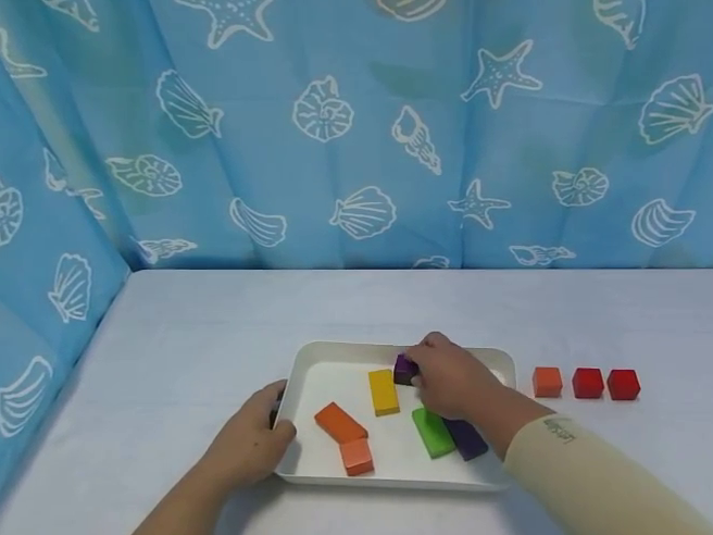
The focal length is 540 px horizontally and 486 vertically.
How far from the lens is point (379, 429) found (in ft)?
2.053

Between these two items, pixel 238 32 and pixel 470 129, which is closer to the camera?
pixel 238 32

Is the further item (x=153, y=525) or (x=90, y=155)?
(x=90, y=155)

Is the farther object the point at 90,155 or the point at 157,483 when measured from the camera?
the point at 90,155

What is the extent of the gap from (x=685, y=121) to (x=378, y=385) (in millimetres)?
534

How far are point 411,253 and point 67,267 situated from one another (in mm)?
454

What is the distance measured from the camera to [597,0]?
53.2 centimetres

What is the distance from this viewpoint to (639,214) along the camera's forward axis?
731 mm

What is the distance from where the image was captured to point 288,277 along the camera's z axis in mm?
830

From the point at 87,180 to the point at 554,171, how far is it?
648mm

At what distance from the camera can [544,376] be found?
2.110 ft

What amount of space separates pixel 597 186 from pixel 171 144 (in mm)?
571

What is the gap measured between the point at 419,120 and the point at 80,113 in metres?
0.426

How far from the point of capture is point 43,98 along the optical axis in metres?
0.730

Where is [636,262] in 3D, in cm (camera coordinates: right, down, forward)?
(43.8, -0.8, 78.9)

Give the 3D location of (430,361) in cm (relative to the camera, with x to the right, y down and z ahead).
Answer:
(8.2, 11.4, 58.6)

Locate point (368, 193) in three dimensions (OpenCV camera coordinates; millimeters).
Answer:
(19, -115, 759)

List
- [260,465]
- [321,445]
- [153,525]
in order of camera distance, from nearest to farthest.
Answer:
[153,525]
[260,465]
[321,445]

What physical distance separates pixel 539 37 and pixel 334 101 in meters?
0.251

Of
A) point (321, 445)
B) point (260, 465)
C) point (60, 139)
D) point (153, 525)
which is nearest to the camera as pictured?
point (153, 525)

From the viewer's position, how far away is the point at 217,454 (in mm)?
535

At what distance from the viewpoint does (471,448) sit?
585mm

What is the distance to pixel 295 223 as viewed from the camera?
794 mm
